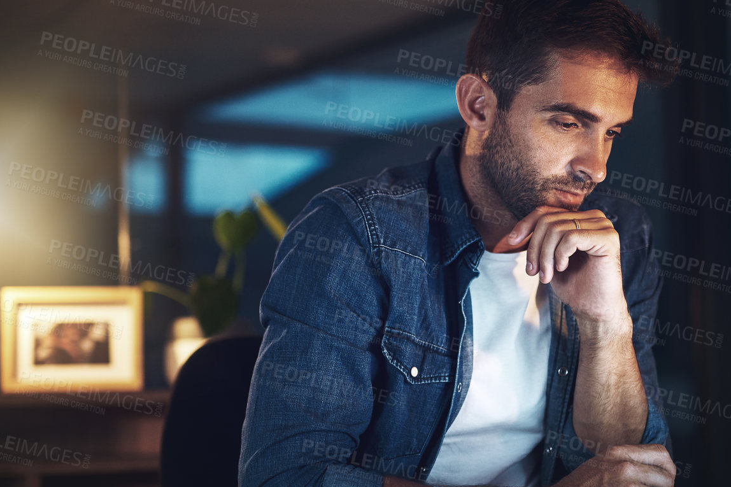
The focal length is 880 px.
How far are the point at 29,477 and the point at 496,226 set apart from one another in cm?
156

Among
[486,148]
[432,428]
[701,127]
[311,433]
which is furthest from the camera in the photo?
[701,127]

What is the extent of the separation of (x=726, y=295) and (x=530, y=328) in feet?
6.53

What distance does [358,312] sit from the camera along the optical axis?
126 centimetres

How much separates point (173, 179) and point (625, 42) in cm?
236

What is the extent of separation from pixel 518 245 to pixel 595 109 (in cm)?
30

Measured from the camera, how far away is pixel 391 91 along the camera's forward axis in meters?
3.65

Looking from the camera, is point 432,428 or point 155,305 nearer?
point 432,428

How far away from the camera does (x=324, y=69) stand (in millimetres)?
3694

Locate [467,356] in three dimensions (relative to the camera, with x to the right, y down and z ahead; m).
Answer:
(0.16, 0.17, 1.34)

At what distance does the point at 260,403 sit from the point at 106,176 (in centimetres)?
247

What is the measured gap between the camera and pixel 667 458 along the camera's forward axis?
107 cm

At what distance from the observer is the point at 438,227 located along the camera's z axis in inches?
56.5

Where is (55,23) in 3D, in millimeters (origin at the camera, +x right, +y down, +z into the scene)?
(-1186, -841, 3372)

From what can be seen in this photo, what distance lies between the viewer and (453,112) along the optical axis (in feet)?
11.6

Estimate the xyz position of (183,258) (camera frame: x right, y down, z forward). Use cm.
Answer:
(-73, 6, 350)

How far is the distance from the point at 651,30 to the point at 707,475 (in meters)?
2.20

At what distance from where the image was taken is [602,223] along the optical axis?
129 cm

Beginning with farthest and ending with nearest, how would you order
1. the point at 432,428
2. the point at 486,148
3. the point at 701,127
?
the point at 701,127 → the point at 486,148 → the point at 432,428

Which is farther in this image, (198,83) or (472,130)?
(198,83)

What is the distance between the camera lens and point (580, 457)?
1.38 m

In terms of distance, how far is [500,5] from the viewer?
5.29 feet
